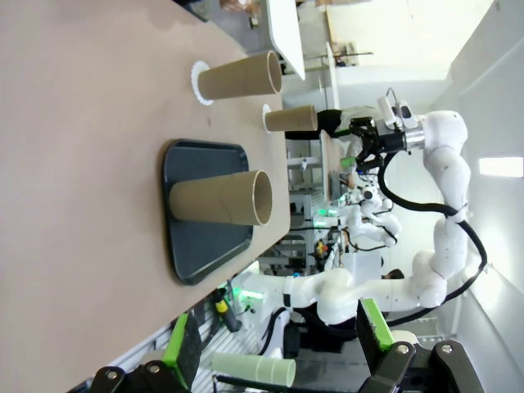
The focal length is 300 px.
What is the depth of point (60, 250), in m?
0.286
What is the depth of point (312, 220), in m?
2.546
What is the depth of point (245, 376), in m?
0.827
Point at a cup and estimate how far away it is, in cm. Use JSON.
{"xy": [237, 198], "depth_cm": 42.2}
